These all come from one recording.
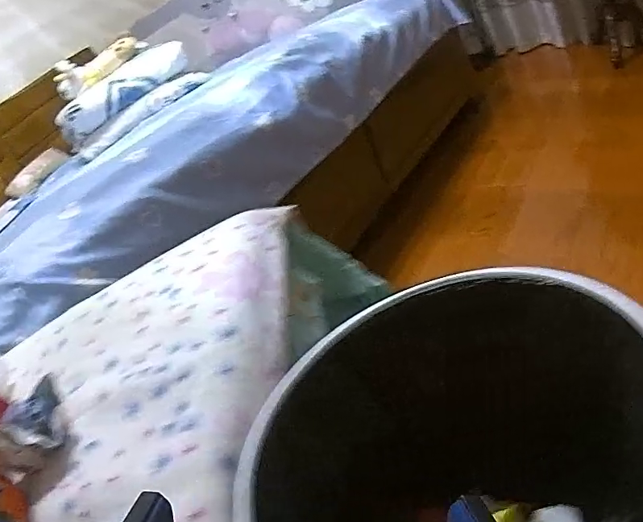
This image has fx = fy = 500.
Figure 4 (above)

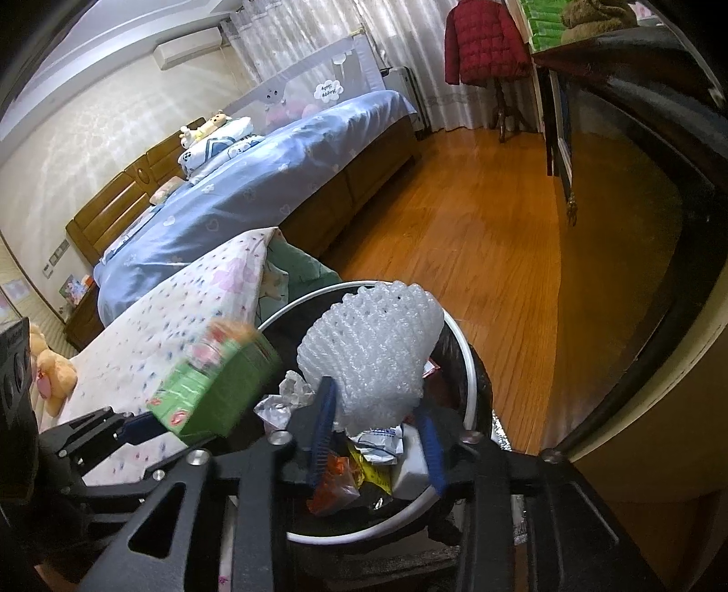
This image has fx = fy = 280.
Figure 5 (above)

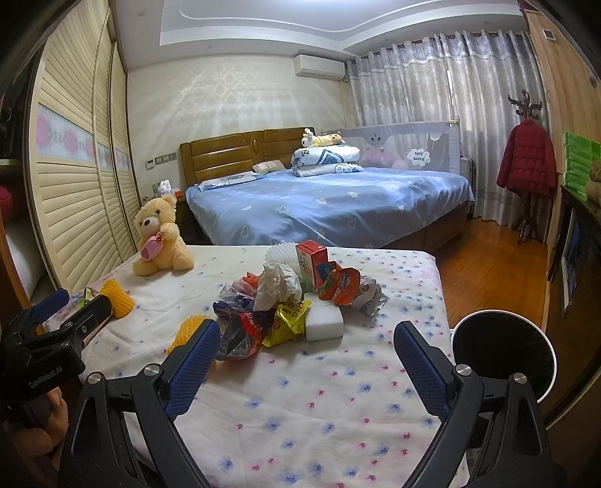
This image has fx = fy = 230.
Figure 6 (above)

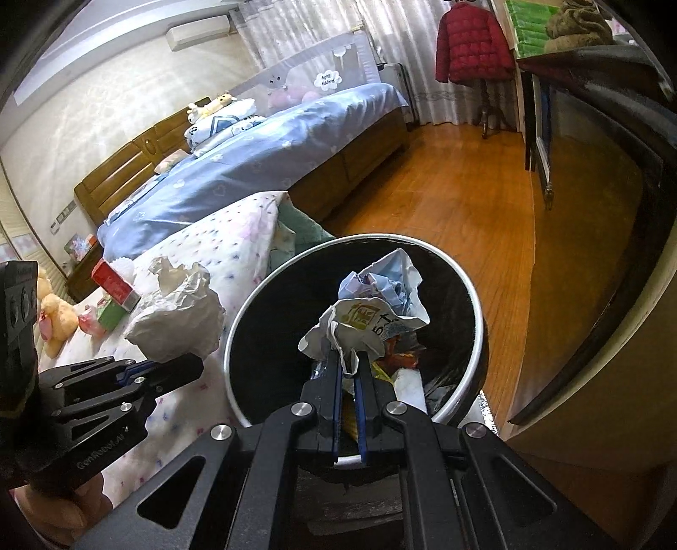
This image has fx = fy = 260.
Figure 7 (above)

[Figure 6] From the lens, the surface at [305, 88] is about 251.8cm away.
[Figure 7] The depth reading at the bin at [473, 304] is 15.9cm.
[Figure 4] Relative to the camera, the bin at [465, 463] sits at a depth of 29.0cm.
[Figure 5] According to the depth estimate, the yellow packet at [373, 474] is 22.9cm from the camera.
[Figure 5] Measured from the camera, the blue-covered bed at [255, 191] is 73.2cm away.
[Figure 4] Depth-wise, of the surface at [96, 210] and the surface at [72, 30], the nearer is the surface at [96, 210].
